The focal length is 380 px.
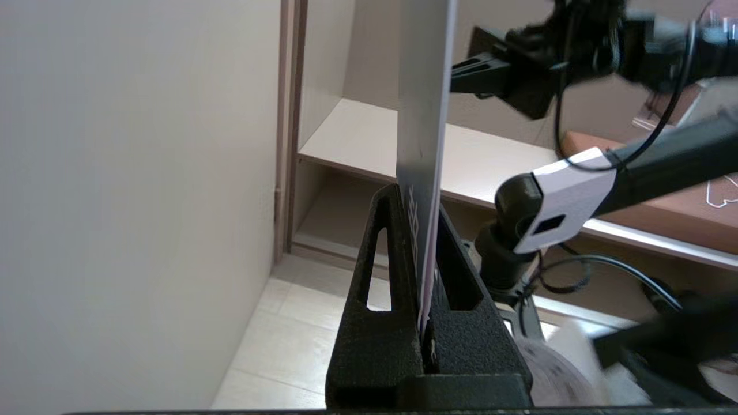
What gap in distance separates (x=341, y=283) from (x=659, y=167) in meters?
0.902

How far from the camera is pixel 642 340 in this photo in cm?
19.7

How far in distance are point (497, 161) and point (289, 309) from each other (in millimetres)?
790

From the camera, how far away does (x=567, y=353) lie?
0.694 feet

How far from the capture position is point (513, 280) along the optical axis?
519 mm

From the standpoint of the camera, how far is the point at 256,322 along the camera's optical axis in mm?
1030

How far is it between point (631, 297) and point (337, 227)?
1067 mm

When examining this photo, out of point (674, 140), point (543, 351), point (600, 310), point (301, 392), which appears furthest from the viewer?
point (600, 310)

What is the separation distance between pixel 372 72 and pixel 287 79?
0.510 metres

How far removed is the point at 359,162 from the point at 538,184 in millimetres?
665

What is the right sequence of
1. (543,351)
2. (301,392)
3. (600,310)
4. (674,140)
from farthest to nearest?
(600,310)
(301,392)
(674,140)
(543,351)

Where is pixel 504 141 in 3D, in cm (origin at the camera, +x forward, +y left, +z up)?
(131.7, -47.3, 25.2)

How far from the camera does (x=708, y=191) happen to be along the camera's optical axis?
108.2 cm

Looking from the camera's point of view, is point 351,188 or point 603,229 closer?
point 603,229

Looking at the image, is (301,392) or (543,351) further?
(301,392)

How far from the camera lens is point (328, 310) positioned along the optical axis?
1105 millimetres

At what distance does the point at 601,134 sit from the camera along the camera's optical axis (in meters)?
1.292

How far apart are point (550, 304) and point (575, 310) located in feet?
0.270

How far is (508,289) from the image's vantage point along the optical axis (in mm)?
528

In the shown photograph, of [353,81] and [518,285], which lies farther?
[353,81]

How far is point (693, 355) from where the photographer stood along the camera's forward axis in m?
0.198

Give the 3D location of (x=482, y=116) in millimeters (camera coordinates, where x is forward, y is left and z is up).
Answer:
(1318, -396, 341)

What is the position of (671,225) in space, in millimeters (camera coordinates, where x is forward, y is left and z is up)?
(1010, -818, -32)
